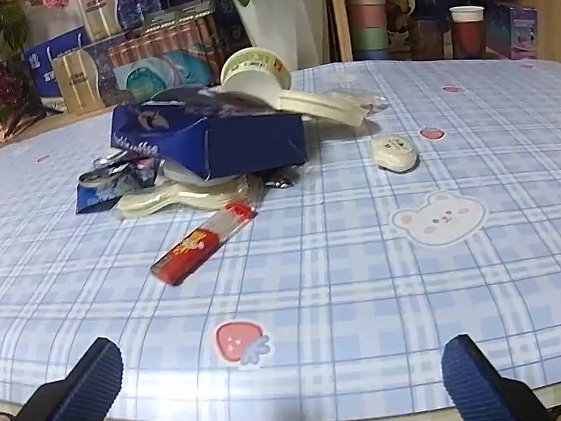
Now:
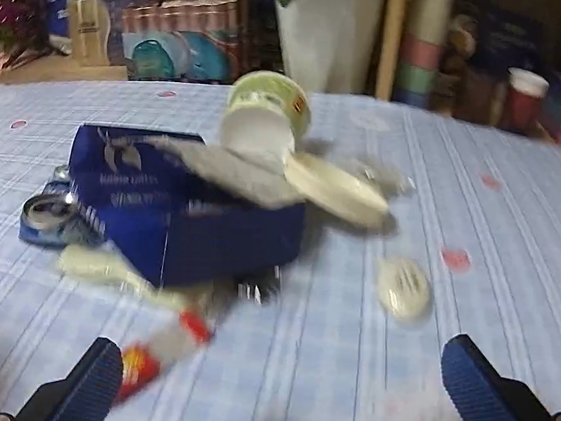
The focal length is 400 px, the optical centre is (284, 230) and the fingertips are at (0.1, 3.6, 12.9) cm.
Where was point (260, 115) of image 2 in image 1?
[250, 76]
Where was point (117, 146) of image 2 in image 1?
[147, 115]
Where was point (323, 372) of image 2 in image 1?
[347, 211]
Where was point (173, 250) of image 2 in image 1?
[212, 144]
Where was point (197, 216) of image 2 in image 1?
[227, 116]
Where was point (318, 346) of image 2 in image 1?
[338, 199]
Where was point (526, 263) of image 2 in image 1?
[495, 127]
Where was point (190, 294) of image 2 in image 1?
[231, 191]
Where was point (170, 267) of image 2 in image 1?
[213, 159]
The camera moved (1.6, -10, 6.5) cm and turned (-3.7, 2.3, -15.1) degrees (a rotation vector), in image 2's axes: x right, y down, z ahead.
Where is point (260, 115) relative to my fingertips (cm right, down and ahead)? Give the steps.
Same point in image 1: (250, 76)
Lens distortion: too large to triangulate
Estimated depth ≈ 35.0 cm
Right of the camera ≈ -2.1 cm
Down from the camera ≈ -10.4 cm
From the fingertips = (right, down, depth) − fingertips = (-2.1, -10.4, 35.0) − (0.1, 3.6, 12.9) = (-2.2, -14.0, 22.1) cm
Is that point where the fingertips would close? no
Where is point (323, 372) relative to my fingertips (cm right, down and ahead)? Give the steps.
Same point in image 1: (347, 211)
Lens distortion: small
Without the rotation = (347, 211) rotated by (3.7, -2.3, 15.1) degrees = (337, 200)
Disparity in y = 200 − 372 = -172 px
Pixels from centre = 200 − 230 = -30 px
Depth = (focal length × move down − pixels from centre × move ahead) ÷ disparity = (400 × (-10) − (-30) × 6.5) ÷ (-172) = (-4000 − (-195)) ÷ (-172) = -3805 ÷ (-172) = 22.1 cm
Right of the camera ≈ 2.3 cm
Down from the camera ≈ 8.2 cm
From the fingertips = (right, down, depth) − fingertips = (2.3, 8.2, 22.1) − (0.1, 3.6, 12.9) = (2.2, 4.6, 9.2) cm
Is that point where the fingertips would close? no
